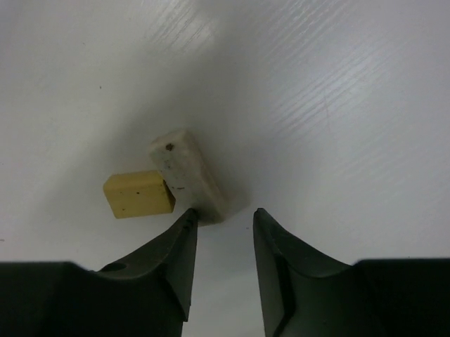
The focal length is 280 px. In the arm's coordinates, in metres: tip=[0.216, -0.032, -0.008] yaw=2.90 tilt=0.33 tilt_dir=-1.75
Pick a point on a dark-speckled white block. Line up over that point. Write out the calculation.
Dark-speckled white block: pixel (188, 175)
Going straight down, the gripper lands at: (224, 213)
Offset right in the image ~ -0.017 m
Offset up in the image ~ 0.027 m
Image right, in the arm's axes = (cos(yaw), sin(yaw)) = (cos(2.90), sin(2.90)) = (-0.971, 0.239)
Image up, in the arm's axes = (-sin(yaw), cos(yaw)) = (-0.239, -0.971)
Move = offset right * image right + offset up * image up = -0.017 * (-0.971, 0.239) + 0.027 * (-0.239, -0.971) = (0.010, -0.030) m
Goal = tip + move = (0.216, -0.032) + (0.010, -0.030) = (0.226, -0.062) m
Length of the move = sqrt(0.010**2 + (-0.030)**2) = 0.032 m
Lined up to begin with (within 0.02 m)? 0.032 >= 0.02, so no
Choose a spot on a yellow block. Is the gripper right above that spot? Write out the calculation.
Yellow block: pixel (138, 194)
Going straight down, the gripper lands at: (224, 213)
Offset right in the image ~ -0.043 m
Offset up in the image ~ 0.016 m
Image right, in the arm's axes = (cos(yaw), sin(yaw)) = (cos(2.90), sin(2.90)) = (-0.971, 0.239)
Image up, in the arm's axes = (-sin(yaw), cos(yaw)) = (-0.239, -0.971)
Move = offset right * image right + offset up * image up = -0.043 * (-0.971, 0.239) + 0.016 * (-0.239, -0.971) = (0.038, -0.026) m
Goal = tip + move = (0.216, -0.032) + (0.038, -0.026) = (0.254, -0.058) m
Length of the move = sqrt(0.038**2 + (-0.026)**2) = 0.046 m
Lined up (within 0.02 m)? 0.046 >= 0.02, so no
